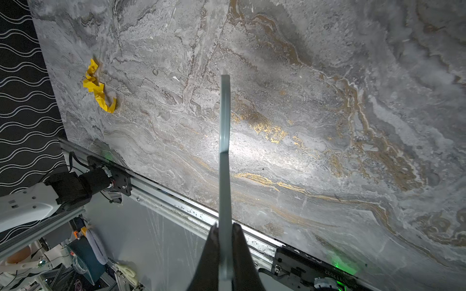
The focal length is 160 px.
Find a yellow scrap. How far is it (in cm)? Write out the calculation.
Position in the image: (98, 86)
Endpoints: (87, 70), (110, 112)
Size in the image = √((110 − 87)² + (112 − 70)²) = 48 px
Physical size ≈ 11.8 cm
Depth = focal length × physical size ÷ size in the image = 160 × 11.8 ÷ 48 = 39.3 cm
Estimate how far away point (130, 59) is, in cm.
33.4
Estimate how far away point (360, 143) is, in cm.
20.0
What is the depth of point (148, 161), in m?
0.41
